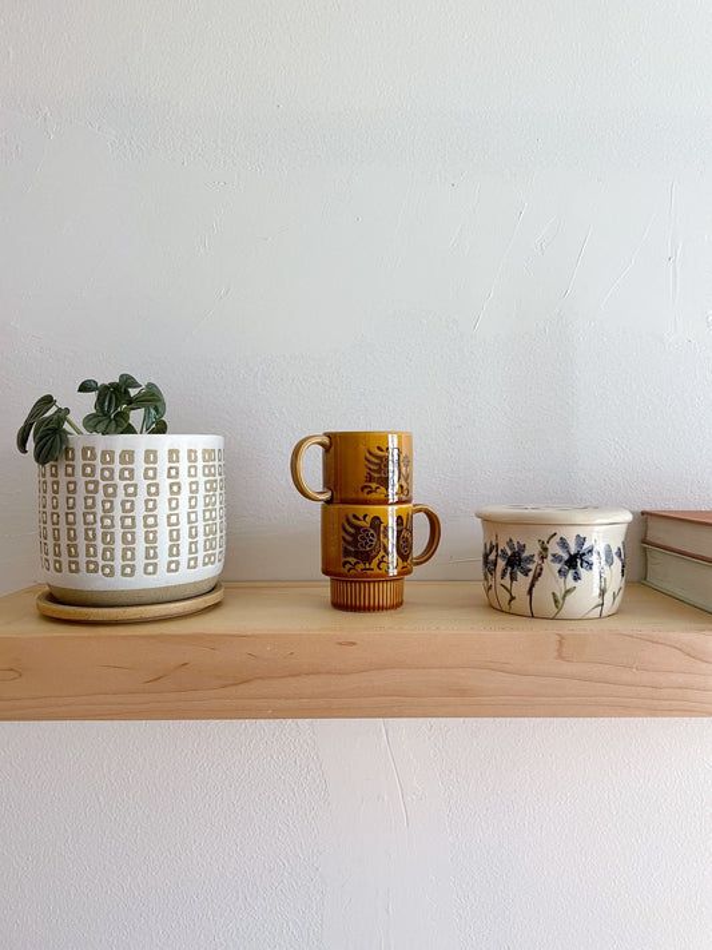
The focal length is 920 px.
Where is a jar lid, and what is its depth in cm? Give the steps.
Pixel: (555, 515)
Edges: (476, 513), (632, 516)
Apparent size = sqrt((632 - 476)^2 + (516 - 513)^2) = 156 px
Real size: about 13.1 cm
Distance from the camera = focal length * real size / apparent size = 920 * 13.1 / 156 = 77.3 cm
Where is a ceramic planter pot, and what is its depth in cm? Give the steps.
Pixel: (132, 519)
Edges: (40, 551), (223, 487)
Apparent size = sqrt((223 - 40)^2 + (551 - 487)^2) = 194 px
Real size: about 16.0 cm
Distance from the camera = focal length * real size / apparent size = 920 * 16.0 / 194 = 75.9 cm
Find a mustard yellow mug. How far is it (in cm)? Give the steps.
Pixel: (358, 466)
Edges: (291, 466), (412, 468)
Apparent size = sqrt((412 - 291)^2 + (468 - 466)^2) = 121 px
Real size: about 10.4 cm
Distance from the camera = focal length * real size / apparent size = 920 * 10.4 / 121 = 79.1 cm
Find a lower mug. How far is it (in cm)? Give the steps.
Pixel: (372, 552)
Edges: (331, 603), (418, 505)
Apparent size = sqrt((418 - 331)^2 + (603 - 505)^2) = 131 px
Real size: about 11.3 cm
Distance from the camera = focal length * real size / apparent size = 920 * 11.3 / 131 = 79.4 cm
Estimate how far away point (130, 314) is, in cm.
93.0
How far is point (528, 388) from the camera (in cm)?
93.4
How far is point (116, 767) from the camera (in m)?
0.968
